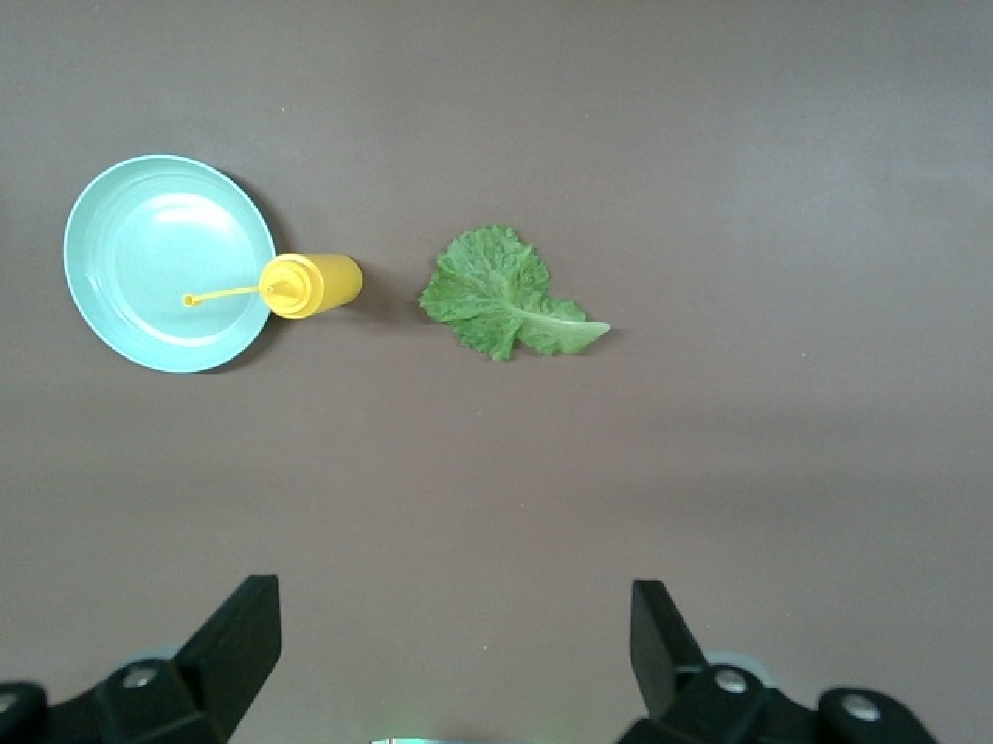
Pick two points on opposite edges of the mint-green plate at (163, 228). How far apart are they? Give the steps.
Physical span ≈ 20.0 cm
Opposite edges: (169, 155), (169, 371)
Span in the image = 371 − 155 = 216 px
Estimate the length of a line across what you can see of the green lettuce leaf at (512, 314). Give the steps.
Physical span ≈ 13.9 cm
Opposite edges: (448, 247), (550, 354)
Span in the image = √((550 − 448)² + (354 − 247)²) = 148 px
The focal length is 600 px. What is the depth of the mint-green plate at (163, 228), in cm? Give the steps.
Depth = focal length × physical span / span in the image = 600 × 20.0 / 216 = 55.6 cm
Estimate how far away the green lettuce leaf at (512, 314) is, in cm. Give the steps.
Depth = focal length × physical span / span in the image = 600 × 13.9 / 148 = 56.4 cm
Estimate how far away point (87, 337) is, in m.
0.592
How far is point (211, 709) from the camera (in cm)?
11.5
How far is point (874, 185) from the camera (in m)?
0.555
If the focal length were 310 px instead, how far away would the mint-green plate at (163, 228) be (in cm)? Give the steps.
Depth = focal length × physical span / span in the image = 310 × 20.0 / 216 = 28.7 cm
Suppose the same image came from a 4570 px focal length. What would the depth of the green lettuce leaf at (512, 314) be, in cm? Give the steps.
Depth = focal length × physical span / span in the image = 4570 × 13.9 / 148 = 429.2 cm
